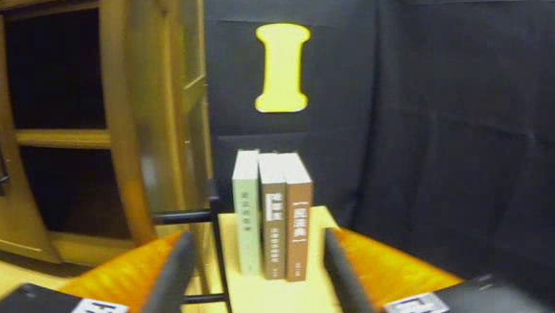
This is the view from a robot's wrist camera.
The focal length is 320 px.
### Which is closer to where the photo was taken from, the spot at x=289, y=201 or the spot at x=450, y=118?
The spot at x=289, y=201

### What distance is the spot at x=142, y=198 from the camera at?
12.7 centimeters

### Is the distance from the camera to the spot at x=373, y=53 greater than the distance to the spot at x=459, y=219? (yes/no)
Yes

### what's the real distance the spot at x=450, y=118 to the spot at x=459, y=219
35.0 centimeters

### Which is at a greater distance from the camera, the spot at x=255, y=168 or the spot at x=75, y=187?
The spot at x=75, y=187

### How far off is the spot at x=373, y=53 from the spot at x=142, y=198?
105.0 centimeters

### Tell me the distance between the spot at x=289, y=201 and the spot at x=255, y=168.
10.0 centimeters

